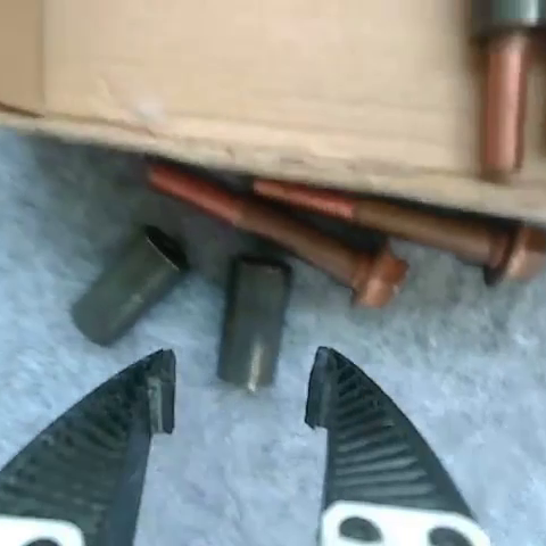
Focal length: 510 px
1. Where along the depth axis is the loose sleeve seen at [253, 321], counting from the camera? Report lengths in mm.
153
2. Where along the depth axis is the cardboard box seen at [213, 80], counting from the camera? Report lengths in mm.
144
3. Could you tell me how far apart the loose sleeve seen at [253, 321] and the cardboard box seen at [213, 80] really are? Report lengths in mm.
70
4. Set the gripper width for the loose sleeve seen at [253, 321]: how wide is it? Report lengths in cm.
1.8
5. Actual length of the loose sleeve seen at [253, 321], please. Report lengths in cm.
4.1
